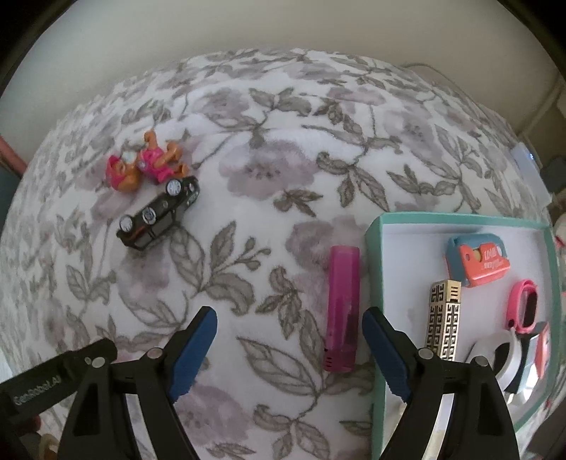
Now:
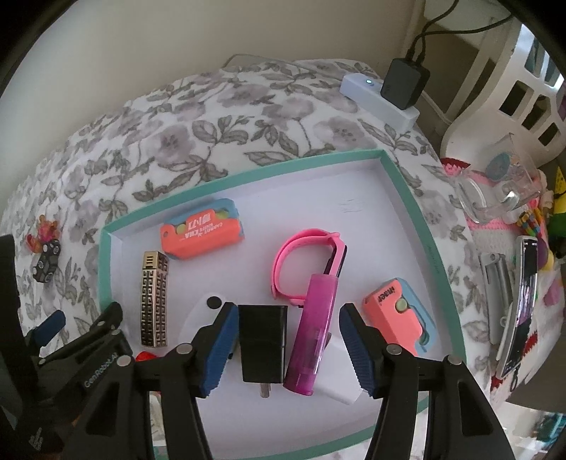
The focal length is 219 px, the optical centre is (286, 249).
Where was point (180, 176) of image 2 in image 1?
[443, 182]
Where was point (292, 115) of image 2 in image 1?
[497, 165]
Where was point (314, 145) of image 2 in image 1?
[515, 204]
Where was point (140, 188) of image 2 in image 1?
[398, 170]
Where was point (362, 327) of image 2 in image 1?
on the gripper
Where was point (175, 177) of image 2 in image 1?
[439, 180]
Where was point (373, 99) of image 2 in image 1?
[534, 174]
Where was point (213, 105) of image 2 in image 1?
[436, 113]
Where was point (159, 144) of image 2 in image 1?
[402, 126]
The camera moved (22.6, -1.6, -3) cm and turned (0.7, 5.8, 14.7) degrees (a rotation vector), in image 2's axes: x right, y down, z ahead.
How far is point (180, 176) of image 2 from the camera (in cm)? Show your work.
Match in image 1: (443, 182)
Lens distortion: too large to triangulate
Depth by eye ~ 20.6 cm
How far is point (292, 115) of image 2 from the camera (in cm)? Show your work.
Match in image 1: (497, 165)
Lens distortion: too large to triangulate
Depth by eye ~ 23.1 cm
